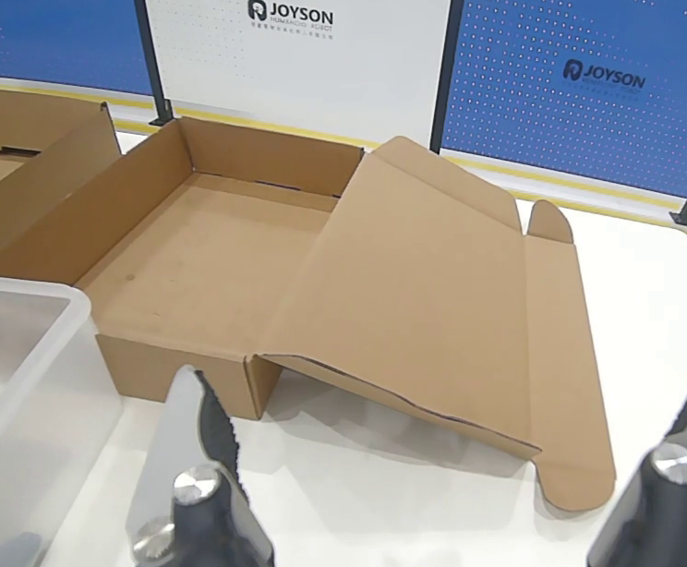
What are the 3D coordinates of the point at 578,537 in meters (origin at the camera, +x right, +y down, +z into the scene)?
(0.150, 0.165, 0.244)

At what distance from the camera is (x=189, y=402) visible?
10.8 cm

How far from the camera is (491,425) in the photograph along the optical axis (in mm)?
271

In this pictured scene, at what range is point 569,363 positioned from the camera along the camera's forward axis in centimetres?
35.3

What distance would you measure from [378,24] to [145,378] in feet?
7.305

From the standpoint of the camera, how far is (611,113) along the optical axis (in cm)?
203.6

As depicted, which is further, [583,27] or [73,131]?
[583,27]

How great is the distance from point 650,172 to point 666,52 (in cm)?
56.9

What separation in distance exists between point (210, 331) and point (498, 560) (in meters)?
0.282

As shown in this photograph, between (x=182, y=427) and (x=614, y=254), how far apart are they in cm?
53.5

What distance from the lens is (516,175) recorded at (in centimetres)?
233.5

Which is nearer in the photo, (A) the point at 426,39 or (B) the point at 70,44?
(A) the point at 426,39

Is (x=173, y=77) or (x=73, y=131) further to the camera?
(x=173, y=77)

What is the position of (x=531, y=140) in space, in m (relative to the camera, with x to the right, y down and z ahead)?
(0.959, -0.741, 2.236)

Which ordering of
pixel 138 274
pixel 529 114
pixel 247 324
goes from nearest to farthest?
pixel 247 324
pixel 138 274
pixel 529 114

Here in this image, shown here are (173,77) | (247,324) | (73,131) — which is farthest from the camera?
(173,77)

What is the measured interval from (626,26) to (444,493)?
231.3cm

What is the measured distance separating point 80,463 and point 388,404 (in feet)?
0.649

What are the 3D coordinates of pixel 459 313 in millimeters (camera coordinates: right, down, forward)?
(94, 24, 355)

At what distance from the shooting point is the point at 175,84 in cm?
261.4

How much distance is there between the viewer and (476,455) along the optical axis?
29.4cm

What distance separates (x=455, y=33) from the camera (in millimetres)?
2073

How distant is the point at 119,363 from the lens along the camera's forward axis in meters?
0.315
